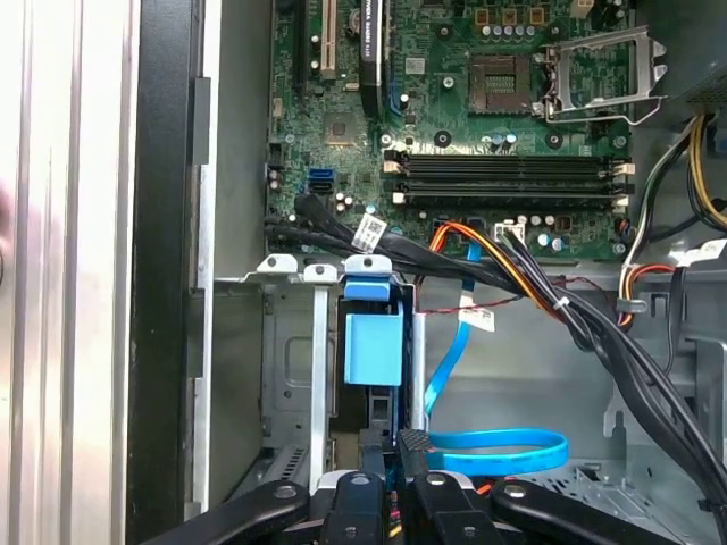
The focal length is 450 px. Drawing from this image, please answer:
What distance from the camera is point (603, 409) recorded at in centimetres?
31.4

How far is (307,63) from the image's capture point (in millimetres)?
307

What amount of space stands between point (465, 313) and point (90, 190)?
0.29 metres

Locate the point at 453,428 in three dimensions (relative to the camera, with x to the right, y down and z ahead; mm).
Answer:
(66, 107, 319)

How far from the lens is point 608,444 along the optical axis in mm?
313

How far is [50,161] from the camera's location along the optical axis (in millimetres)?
342

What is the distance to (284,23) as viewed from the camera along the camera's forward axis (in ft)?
1.03

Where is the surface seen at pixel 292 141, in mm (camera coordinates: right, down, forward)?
(-47, -94, 311)

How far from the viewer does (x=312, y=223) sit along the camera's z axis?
265 mm

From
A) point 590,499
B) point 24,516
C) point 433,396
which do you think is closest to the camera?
point 433,396

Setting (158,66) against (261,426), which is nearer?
(158,66)

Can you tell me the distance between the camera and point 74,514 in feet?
1.10

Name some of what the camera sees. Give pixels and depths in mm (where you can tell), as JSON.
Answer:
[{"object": "disk", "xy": [374, 348], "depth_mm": 166}, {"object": "blue flat data cable", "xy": [502, 462]}, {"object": "grey drive cage", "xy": [293, 375], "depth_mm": 323}]

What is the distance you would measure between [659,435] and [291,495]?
0.564 feet

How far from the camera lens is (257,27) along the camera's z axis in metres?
0.28

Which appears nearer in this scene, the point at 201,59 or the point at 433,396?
the point at 201,59

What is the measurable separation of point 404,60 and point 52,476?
1.312 ft

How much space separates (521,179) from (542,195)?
26 millimetres
